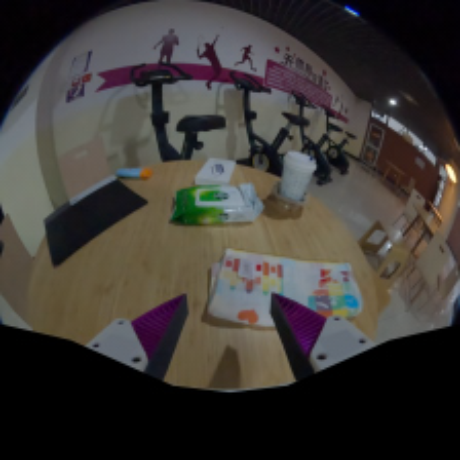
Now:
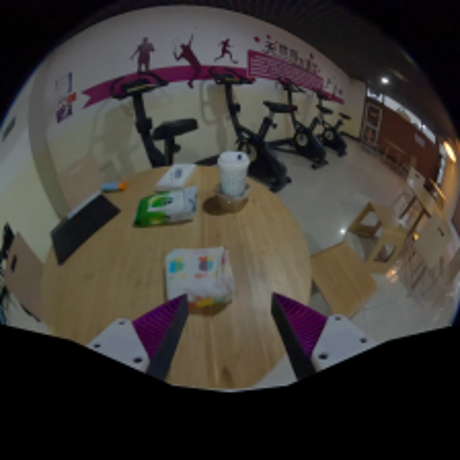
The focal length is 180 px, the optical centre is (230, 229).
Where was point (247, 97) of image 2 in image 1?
[260, 107]
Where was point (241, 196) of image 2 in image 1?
[302, 201]
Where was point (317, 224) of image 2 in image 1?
hidden
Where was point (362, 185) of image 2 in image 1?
[364, 204]
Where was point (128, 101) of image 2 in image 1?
[144, 91]
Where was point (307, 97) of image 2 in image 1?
[315, 113]
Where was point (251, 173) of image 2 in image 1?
hidden
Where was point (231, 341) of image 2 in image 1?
hidden
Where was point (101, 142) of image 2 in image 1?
[109, 132]
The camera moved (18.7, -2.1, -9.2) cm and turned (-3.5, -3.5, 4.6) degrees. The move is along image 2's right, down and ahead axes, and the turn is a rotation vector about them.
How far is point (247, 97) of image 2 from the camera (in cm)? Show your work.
Match in image 1: (260, 107)
Lens distortion: too large to triangulate
Depth by eye ≈ 221.9 cm
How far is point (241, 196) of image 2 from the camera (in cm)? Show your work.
Match in image 1: (302, 201)
Lens distortion: too large to triangulate
Depth by eye ≈ 54.7 cm
